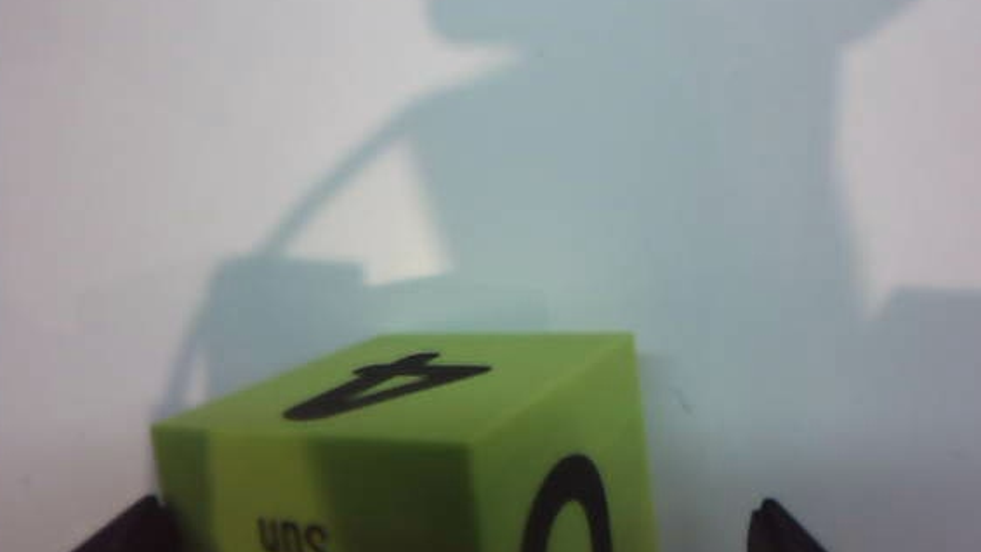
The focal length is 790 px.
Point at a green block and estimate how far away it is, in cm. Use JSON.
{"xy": [443, 485], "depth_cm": 8.5}
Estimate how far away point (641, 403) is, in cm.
14.2
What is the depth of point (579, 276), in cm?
14.3
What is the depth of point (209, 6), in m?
0.148
